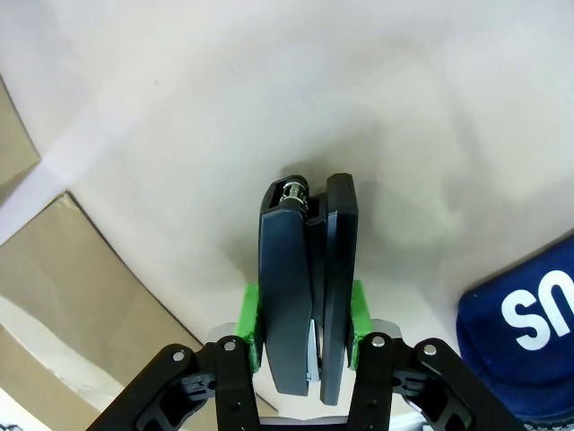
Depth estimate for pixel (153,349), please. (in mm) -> 172 mm
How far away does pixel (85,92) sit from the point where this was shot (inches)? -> 5.2 in
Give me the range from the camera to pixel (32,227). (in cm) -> 13.4 cm
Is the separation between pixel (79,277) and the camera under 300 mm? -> Yes
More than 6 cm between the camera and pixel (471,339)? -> Yes
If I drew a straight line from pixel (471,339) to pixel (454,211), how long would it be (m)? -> 0.069 m
